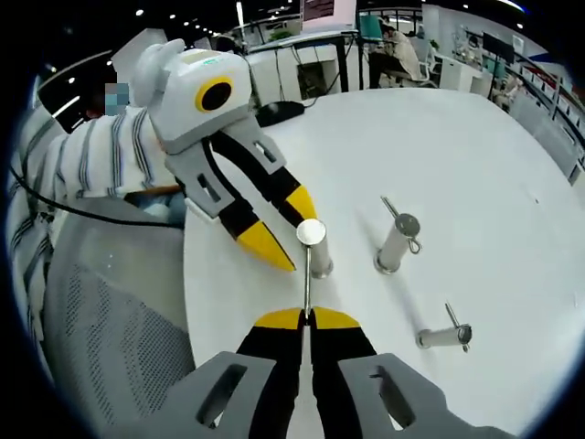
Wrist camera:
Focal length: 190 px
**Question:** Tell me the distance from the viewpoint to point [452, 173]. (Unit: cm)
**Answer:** 21.6 centimetres

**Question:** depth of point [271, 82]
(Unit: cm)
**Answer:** 150.2 centimetres

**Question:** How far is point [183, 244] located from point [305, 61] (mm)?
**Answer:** 1977 millimetres

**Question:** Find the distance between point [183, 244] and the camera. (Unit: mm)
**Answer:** 227 millimetres

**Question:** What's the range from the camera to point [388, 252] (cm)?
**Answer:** 14.2 centimetres

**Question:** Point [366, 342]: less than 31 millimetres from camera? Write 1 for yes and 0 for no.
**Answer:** 0

